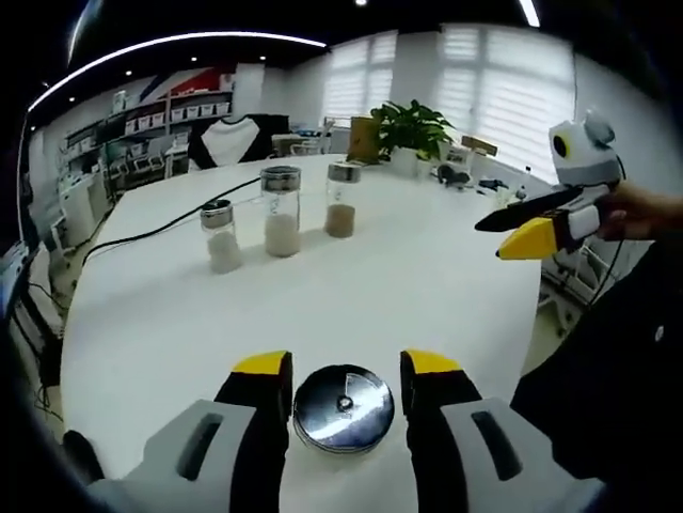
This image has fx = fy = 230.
**Question:** If I'm looking through this camera, how far away is the surface at x=372, y=94 (m)?
**Answer:** Measured from the camera, the surface at x=372, y=94 is 2.68 m away.

**Question:** Depth comparison between the surface at x=220, y=352 and the surface at x=216, y=88: which is farther?
**Answer:** Seen from the camera, of the surface at x=220, y=352 and the surface at x=216, y=88 the further one is the surface at x=216, y=88.

**Question:** The surface at x=480, y=197 and the surface at x=347, y=75: which one is nearer to the camera?
**Answer:** Between the surface at x=347, y=75 and the surface at x=480, y=197, the nearer to the camera turns out to be the surface at x=480, y=197.

